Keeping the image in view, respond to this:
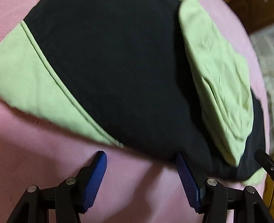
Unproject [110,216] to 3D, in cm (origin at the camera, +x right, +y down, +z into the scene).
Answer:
(-2.5, 10.0, 10.6)

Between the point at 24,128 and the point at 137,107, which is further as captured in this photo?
the point at 137,107

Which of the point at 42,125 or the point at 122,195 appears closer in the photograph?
the point at 42,125

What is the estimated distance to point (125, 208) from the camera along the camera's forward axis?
0.114 meters

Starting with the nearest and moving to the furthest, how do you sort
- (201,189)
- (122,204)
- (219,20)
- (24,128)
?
(201,189)
(24,128)
(122,204)
(219,20)

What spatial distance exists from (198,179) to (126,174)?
0.070 m

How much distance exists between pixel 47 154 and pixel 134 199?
0.301 feet

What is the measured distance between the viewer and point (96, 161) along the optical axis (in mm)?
99

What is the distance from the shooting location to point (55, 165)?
0.310 ft

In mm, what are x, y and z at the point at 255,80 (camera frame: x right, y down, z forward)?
(604, -169, 518)

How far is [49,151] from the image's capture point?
0.095 m

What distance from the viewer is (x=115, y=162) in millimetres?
122

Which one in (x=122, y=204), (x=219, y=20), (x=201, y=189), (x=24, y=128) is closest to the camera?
(x=201, y=189)

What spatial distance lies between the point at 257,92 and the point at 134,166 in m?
0.686

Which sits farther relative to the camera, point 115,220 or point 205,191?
point 115,220

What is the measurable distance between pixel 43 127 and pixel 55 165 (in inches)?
1.27

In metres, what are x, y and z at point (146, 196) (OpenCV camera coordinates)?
(0.009, 0.089, 0.128)

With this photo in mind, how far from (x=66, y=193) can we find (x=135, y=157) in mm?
81

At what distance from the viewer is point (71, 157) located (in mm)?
103

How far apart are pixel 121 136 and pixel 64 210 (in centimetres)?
8.6

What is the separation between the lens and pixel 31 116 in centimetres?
9.3

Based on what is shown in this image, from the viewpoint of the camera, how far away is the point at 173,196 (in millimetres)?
145

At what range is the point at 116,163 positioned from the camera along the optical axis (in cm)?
12.2
